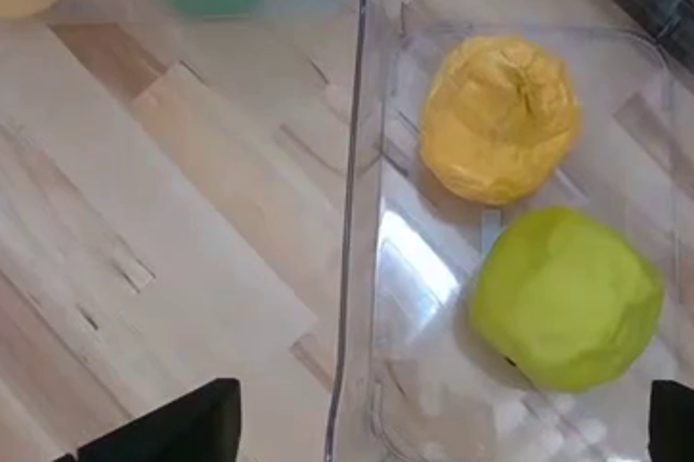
* **the yellow fruit at pixel (498, 115) in-plane TCP correction:** right 34mm / up 37mm
* **jaw tip to the green fruit at pixel (566, 300) distance:** 138mm
* **the yellow fruit at pixel (498, 115) axial distance ahead of gripper:** 167mm
